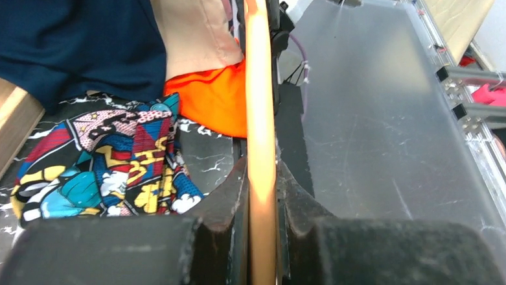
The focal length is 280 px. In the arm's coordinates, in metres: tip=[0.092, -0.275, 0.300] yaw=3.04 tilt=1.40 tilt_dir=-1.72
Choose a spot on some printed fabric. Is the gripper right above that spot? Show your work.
Printed fabric: pixel (102, 169)
Spot straight below the gripper: (213, 243)
Error right in the image: about -0.150 m
Error up in the image: about 0.076 m
Image right, in the arm's axes = (cos(yaw), sin(yaw)) = (cos(3.04), sin(3.04)) = (-0.995, 0.101)
Image up, in the arm's axes = (-sin(yaw), cos(yaw)) = (-0.101, -0.995)
Move = error right * image right + error up * image up = -0.150 * (-0.995, 0.101) + 0.076 * (-0.101, -0.995) = (0.142, -0.091) m
Target = tip + move = (0.092, -0.275) + (0.142, -0.091) = (0.234, -0.366) m
Length of the move = sqrt(0.142^2 + (-0.091)^2) = 0.169 m
Lined up (within 0.02 m)? 0.169 >= 0.02, so no
